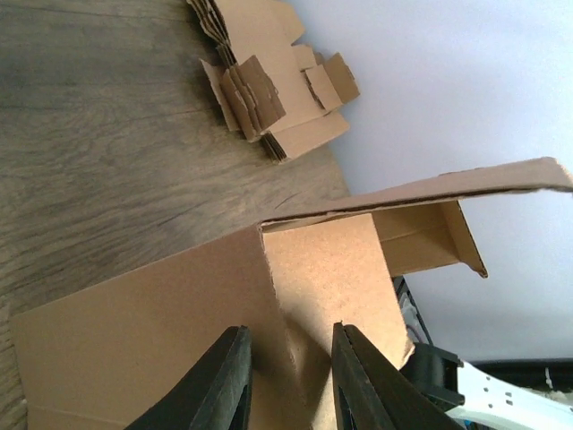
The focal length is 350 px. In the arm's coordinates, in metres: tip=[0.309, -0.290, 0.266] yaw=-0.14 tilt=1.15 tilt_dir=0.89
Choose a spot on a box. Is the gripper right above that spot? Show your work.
Box: pixel (102, 351)
Going straight down, the gripper lands at: (190, 356)
Gap right in the picture ≈ -0.006 m
Gap up in the picture ≈ 0.004 m
Picture right, in the arm's axes = (cos(yaw), sin(yaw)) = (cos(-0.14), sin(-0.14)) = (0.990, -0.140)
Picture up, in the arm's axes = (-sin(yaw), cos(yaw)) = (0.140, 0.990)
Move = gap right × picture right + gap up × picture up = -0.006 × (0.990, -0.140) + 0.004 × (0.140, 0.990) = (-0.005, 0.005) m
Target = tip + move = (0.309, -0.290) + (-0.005, 0.005) = (0.304, -0.285) m
Distance to move = √((-0.005)² + 0.005²) = 0.007 m
Lined up (within 0.02 m)? 0.007 < 0.02, so yes
